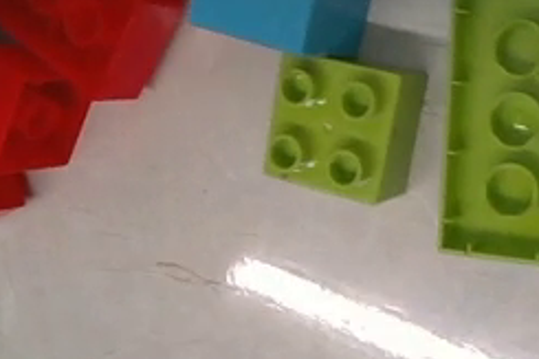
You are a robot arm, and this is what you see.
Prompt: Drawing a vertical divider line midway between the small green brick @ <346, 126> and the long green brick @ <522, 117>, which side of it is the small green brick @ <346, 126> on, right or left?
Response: Left

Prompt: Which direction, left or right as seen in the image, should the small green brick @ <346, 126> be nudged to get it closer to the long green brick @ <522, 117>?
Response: Right

